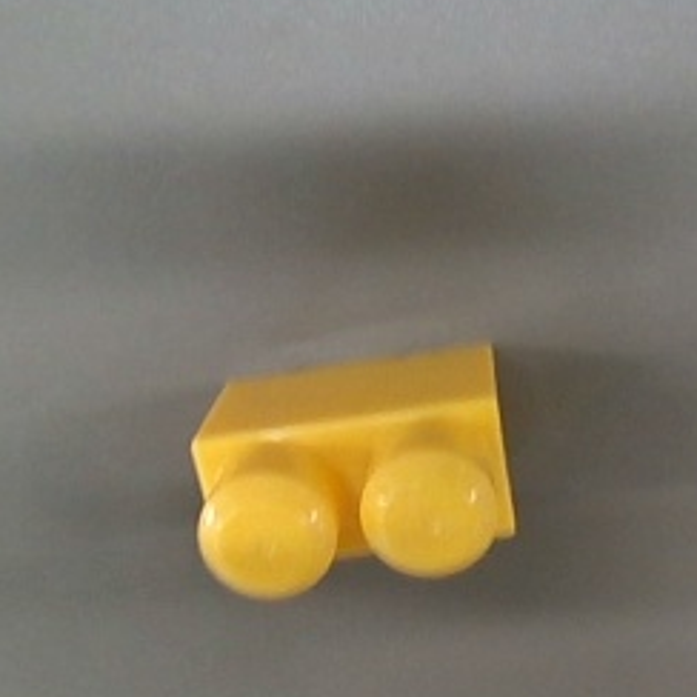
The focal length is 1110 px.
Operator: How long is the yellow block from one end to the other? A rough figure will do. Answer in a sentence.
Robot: The object referred to as the yellow block is roughly 6 cm long.
